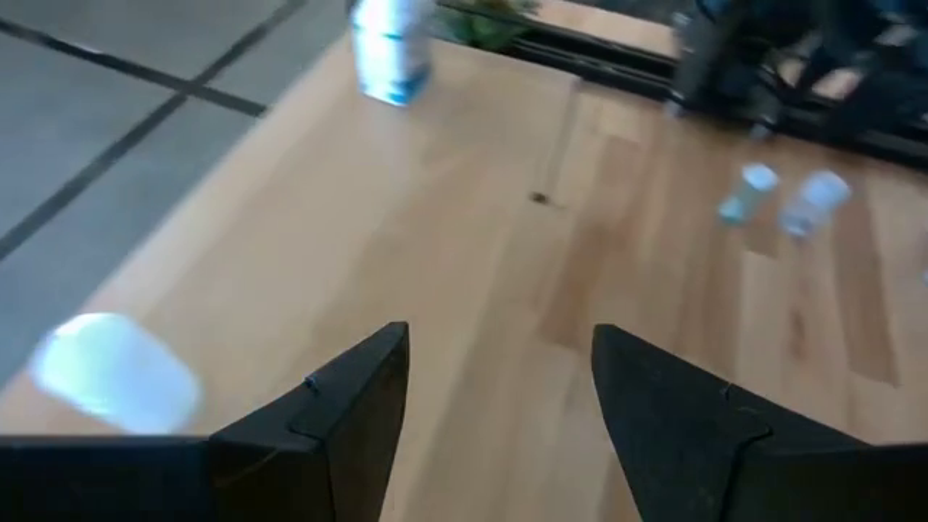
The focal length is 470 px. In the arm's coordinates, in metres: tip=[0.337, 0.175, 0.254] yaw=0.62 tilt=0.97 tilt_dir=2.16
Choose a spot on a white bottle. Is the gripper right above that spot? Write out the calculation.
White bottle: at (379, 57)
Going straight down, the gripper lands at: (470, 516)
Offset right in the image ≈ -0.066 m
Offset up in the image ≈ 0.249 m
Image right, in the arm's axes = (cos(yaw), sin(yaw)) = (cos(0.62), sin(0.62)) = (0.814, 0.581)
Image up, in the arm's axes = (-sin(yaw), cos(yaw)) = (-0.581, 0.814)
Move = offset right × image right + offset up × image up = -0.066 × (0.814, 0.581) + 0.249 × (-0.581, 0.814) = (-0.198, 0.164) m
New position = tip + move = (0.337, 0.175) + (-0.198, 0.164) = (0.139, 0.339) m
Length of the move = √((-0.198)² + 0.164²) = 0.257 m
Lined up (within 0.02 m)? 0.257 ≥ 0.02, so no
